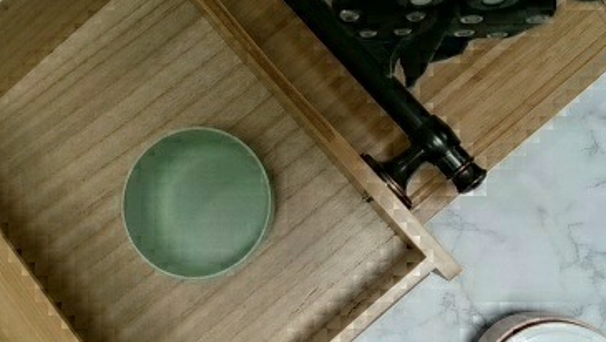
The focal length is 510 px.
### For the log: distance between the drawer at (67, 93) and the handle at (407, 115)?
That's roughly 29.5 centimetres.

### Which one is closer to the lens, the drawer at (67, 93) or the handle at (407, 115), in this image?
Should be the handle.

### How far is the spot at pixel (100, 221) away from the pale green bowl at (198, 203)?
Close to 8.8 centimetres.

